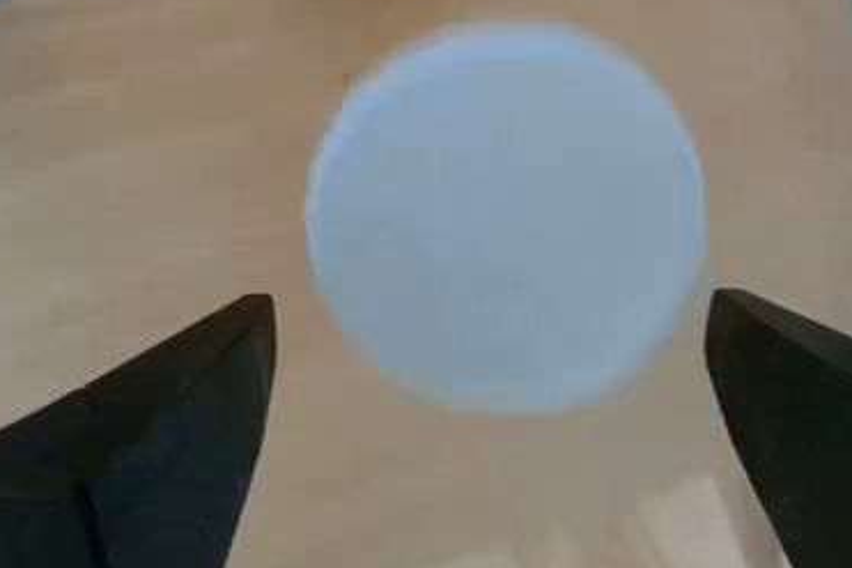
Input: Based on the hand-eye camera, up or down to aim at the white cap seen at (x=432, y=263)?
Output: up
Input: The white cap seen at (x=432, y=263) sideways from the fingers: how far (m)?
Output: left 0.010
